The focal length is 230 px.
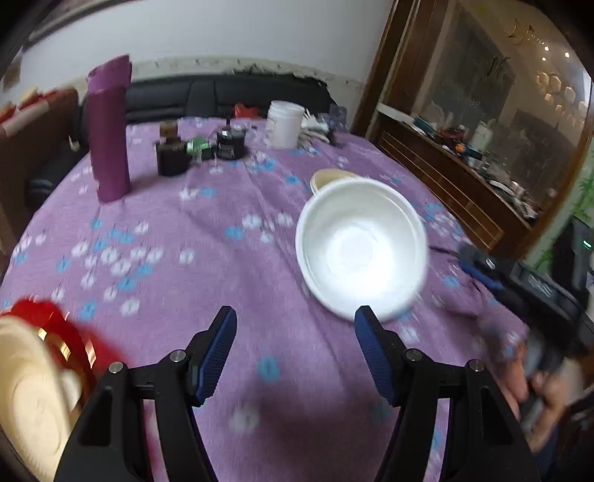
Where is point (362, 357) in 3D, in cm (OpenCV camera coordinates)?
(6.7, 10.7, 20.3)

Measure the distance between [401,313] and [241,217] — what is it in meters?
0.24

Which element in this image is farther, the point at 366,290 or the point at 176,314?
the point at 366,290

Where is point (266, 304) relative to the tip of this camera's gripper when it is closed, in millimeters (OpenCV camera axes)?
(-30, 20, 93)

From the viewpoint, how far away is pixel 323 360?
0.19 meters

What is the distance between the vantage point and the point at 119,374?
5.6cm

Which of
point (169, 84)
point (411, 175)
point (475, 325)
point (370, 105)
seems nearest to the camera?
point (475, 325)

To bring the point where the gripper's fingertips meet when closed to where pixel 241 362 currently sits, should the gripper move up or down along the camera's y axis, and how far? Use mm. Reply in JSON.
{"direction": "down", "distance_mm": 62}

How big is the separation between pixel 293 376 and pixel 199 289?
0.13 metres

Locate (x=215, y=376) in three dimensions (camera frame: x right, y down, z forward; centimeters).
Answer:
(-3.1, 4.9, 7.5)

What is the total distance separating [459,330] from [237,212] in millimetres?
355

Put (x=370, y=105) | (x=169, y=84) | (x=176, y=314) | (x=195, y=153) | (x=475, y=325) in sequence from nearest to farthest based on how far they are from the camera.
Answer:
(x=176, y=314)
(x=475, y=325)
(x=195, y=153)
(x=169, y=84)
(x=370, y=105)

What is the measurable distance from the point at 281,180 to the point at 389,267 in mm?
234

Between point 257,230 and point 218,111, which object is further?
point 218,111

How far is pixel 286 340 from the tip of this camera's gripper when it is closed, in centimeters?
8.6

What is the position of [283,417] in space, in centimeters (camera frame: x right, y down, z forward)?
(-1.0, 13.6, 14.9)

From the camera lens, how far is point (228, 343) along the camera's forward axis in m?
0.10

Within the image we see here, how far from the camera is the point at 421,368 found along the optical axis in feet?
0.21

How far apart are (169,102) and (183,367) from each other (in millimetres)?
1519

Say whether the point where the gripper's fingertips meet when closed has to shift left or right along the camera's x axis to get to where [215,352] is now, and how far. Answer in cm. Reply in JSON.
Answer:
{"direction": "left", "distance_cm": 3.2}

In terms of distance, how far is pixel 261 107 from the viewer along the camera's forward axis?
125.0 centimetres

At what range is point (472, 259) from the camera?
0.549 feet

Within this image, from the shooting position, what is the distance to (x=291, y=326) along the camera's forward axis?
0.21 metres

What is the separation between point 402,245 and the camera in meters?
0.25

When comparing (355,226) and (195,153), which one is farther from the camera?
(195,153)

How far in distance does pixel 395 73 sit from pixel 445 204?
3.164ft

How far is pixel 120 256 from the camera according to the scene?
21.2 cm
